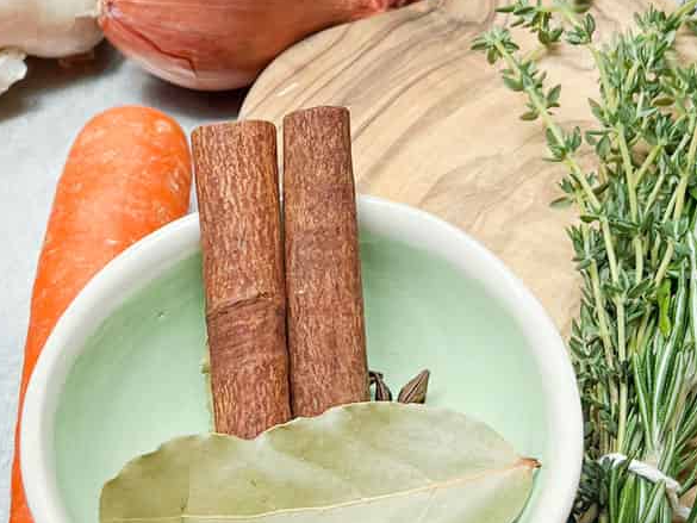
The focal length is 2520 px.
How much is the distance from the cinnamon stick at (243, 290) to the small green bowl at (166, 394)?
0.028 m
